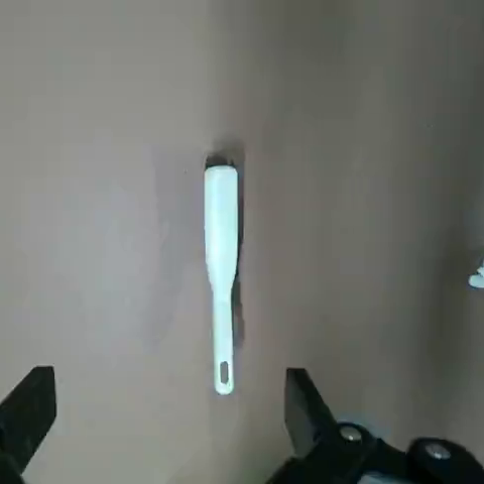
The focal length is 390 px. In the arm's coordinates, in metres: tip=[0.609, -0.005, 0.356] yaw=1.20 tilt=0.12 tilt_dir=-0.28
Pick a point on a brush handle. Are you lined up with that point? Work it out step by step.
Brush handle: pixel (222, 178)
Spot straight below the gripper: (188, 220)
Offset right in the picture: about 0.040 m
Offset up in the picture: about 0.055 m
Picture right, in the arm's axes = (cos(yaw), sin(yaw)) = (cos(1.20), sin(1.20)) = (0.362, 0.932)
Picture up, in the arm's axes = (-sin(yaw), cos(yaw)) = (-0.932, 0.362)
Move = offset right * picture right + offset up * picture up = 0.040 * (0.362, 0.932) + 0.055 * (-0.932, 0.362) = (-0.037, 0.057) m
New position = tip + move = (0.609, -0.005) + (-0.037, 0.057) = (0.572, 0.052) m
Distance to move = sqrt((-0.037)^2 + 0.057^2) = 0.068 m
Lined up (within 0.02 m)? 0.068 >= 0.02, so no
